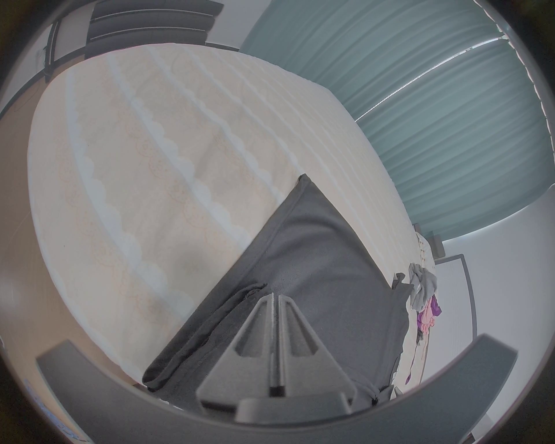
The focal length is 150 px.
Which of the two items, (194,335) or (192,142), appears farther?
(192,142)

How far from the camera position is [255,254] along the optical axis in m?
0.14

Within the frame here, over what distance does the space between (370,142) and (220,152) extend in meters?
1.59

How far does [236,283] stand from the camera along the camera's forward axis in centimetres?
12.4

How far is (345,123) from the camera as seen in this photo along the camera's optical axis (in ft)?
2.10

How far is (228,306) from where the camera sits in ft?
0.36

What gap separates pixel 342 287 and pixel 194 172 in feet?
0.80

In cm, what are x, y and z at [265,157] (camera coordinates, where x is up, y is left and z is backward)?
(8.8, 1.6, -19.6)

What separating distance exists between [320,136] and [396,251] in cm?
48.0

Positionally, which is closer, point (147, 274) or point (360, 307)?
point (147, 274)

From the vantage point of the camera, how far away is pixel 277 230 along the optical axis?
166 mm

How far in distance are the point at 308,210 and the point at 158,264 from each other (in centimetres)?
17.9

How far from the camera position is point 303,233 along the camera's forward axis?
18.7cm

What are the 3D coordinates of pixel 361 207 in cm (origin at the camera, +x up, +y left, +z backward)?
(3.7, -21.1, -34.5)

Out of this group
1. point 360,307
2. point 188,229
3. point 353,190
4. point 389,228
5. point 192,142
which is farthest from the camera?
point 389,228

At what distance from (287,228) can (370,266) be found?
225 millimetres

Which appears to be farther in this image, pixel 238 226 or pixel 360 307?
pixel 360 307

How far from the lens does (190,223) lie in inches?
4.65

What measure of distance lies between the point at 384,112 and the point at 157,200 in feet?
5.53

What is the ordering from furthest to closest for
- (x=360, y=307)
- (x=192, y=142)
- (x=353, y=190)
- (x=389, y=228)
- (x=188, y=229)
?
1. (x=389, y=228)
2. (x=353, y=190)
3. (x=360, y=307)
4. (x=192, y=142)
5. (x=188, y=229)

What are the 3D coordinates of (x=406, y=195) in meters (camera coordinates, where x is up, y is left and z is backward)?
(0.280, -1.382, -1.284)

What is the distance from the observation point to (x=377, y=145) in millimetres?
1189

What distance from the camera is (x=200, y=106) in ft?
0.51
